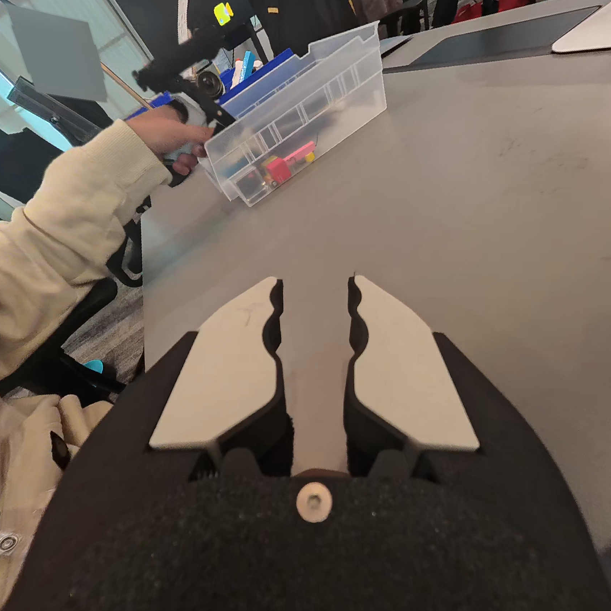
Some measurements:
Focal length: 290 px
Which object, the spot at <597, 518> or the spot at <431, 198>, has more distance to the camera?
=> That would be the spot at <431, 198>.
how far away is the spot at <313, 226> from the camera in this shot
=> 32.4cm or so.
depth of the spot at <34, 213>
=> The camera is 36.3cm from the spot at <34, 213>.
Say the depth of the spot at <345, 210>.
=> Roughly 31.3cm from the viewpoint.
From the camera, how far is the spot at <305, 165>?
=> The camera is 44.0cm from the spot at <305, 165>.
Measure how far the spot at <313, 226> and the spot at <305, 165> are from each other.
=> Straight line: 17.0cm.
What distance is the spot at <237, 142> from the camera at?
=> I'd estimate 38.1cm.
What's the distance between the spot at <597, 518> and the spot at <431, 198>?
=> They're about 23.8cm apart.
